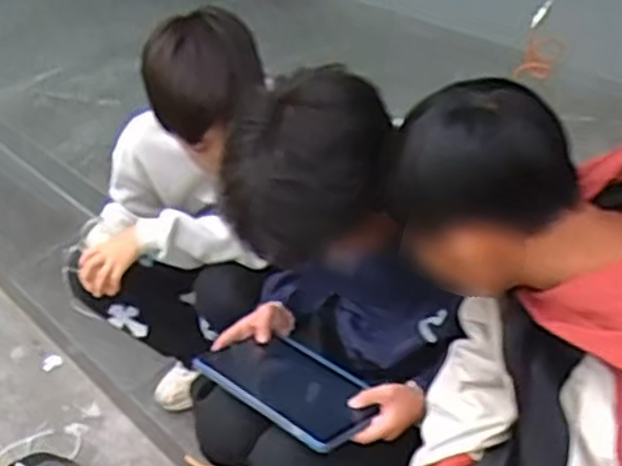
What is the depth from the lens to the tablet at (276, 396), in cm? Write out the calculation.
Opposite edges: (220, 350), (353, 439)
Physical size across the line of sight ≈ 23.9 cm
Size in pixels = √((353 - 220)² + (439 - 350)²) = 160 px
Focal length ≈ 800 px
Depth = focal length × physical size / size in pixels = 800 × 23.9 / 160 = 119.5 cm
